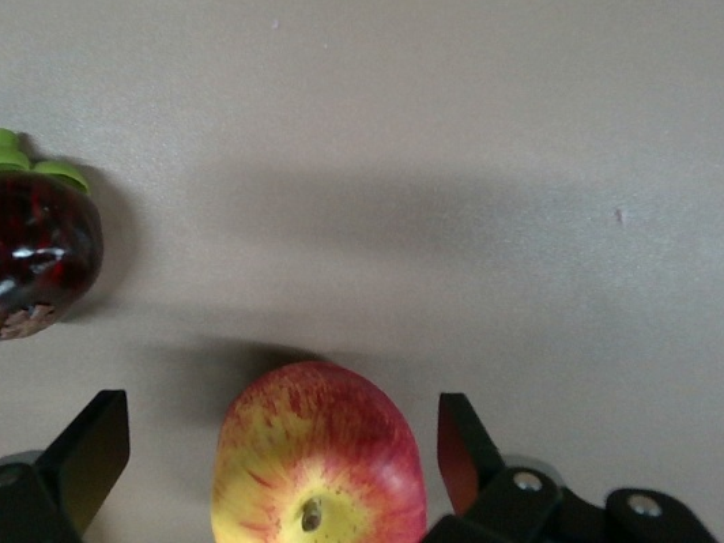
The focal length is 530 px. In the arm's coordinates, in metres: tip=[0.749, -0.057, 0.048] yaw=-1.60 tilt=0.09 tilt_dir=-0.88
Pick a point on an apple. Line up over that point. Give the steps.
Apple: at (319, 455)
Spot straight below the gripper: (282, 421)
Gap right in the image ≈ 0.010 m
Gap up in the image ≈ -0.005 m
Image right, in the arm's axes = (cos(yaw), sin(yaw)) = (cos(-1.60), sin(-1.60)) = (-0.029, -1.000)
Image up, in the arm's axes = (-sin(yaw), cos(yaw)) = (1.000, -0.029)
Move = gap right · image right + gap up · image up = 0.010 · (-0.029, -1.000) + (-0.005) · (1.000, -0.029) = (-0.005, -0.010) m
Goal = tip + move = (0.749, -0.057) + (-0.005, -0.010) = (0.744, -0.067) m
Distance to move = √((-0.005)² + (-0.010)²) = 0.011 m
Already lined up (within 0.02 m)? 0.011 < 0.02, so yes
